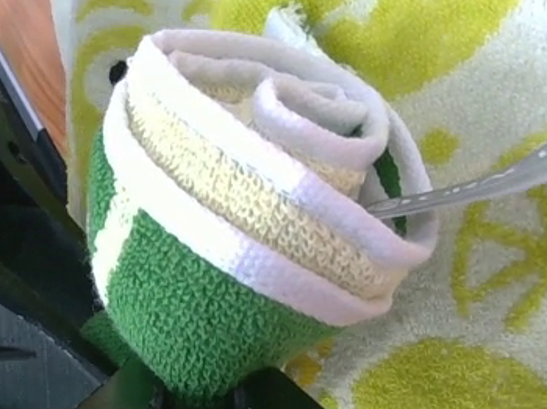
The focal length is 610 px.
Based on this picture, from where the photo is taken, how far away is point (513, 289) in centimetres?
12.4

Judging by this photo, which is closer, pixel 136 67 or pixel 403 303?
pixel 136 67

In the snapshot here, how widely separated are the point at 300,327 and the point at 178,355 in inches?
0.83

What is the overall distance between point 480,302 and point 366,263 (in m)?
0.04

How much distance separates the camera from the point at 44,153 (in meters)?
0.27

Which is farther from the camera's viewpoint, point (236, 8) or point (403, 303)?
point (236, 8)

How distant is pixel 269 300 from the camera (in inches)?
3.78

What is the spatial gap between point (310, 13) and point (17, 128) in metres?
0.18

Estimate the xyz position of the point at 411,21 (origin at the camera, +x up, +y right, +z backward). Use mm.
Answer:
(37, 28, -130)

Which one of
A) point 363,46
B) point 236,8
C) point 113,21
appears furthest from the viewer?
point 113,21

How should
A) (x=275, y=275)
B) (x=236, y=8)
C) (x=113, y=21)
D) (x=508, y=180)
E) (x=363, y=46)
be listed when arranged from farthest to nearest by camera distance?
(x=113, y=21) → (x=236, y=8) → (x=363, y=46) → (x=508, y=180) → (x=275, y=275)

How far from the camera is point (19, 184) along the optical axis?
0.550ft

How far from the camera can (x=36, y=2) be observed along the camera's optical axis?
0.27 m

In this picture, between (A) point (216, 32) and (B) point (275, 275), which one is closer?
(B) point (275, 275)

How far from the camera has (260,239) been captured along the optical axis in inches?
3.68

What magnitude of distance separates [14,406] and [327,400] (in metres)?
0.08

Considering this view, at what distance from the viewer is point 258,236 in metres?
0.09

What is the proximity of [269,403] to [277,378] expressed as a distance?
0.039 feet

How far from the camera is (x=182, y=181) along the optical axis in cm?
9.6

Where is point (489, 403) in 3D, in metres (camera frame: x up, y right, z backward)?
(-0.042, 0.045, -0.129)

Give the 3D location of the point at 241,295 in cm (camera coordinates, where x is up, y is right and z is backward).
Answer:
(-1.5, -0.5, -9.6)

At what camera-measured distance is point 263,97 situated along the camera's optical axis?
4.19 inches
